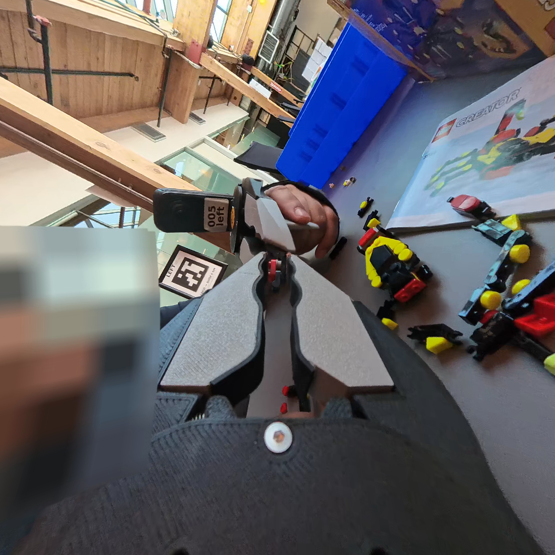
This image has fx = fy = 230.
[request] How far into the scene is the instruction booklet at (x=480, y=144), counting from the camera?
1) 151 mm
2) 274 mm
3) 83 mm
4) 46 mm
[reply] 1
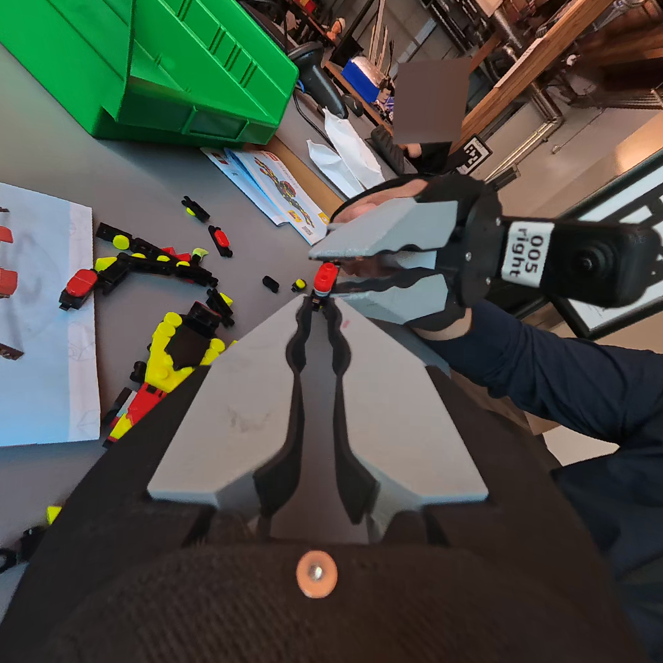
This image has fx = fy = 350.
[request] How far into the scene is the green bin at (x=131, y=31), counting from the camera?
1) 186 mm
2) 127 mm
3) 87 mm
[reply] 1
